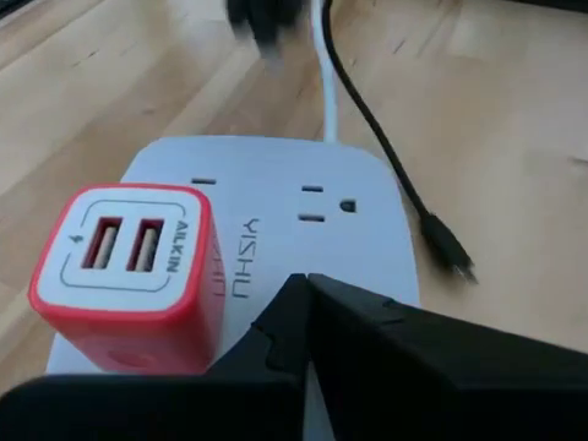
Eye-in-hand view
Is it the red usb charger near (124, 272) or the surface at (524, 124) that's farther from the camera?
A. the surface at (524, 124)
B. the red usb charger near (124, 272)
-> A.
Give me the depth of the surface at (9, 322).
A. 8.9 cm
B. 14.3 cm
-> B.
Please determine whether the surface at (512, 132) is closer to the camera than the surface at (330, 53).
A. Yes
B. No
-> A.
Depth to the surface at (131, 71), please.
A. 12.2 cm
B. 24.4 cm
-> B.
Has the surface at (511, 300) got more than 38 cm of space between it and the camera?
A. No
B. Yes
-> A.
How much distance lies between the red usb charger near (124, 272) and the surface at (131, 71), point to point?
A. 12.1 cm
B. 21.5 cm
C. 6.8 cm
D. 38.2 cm
-> B.
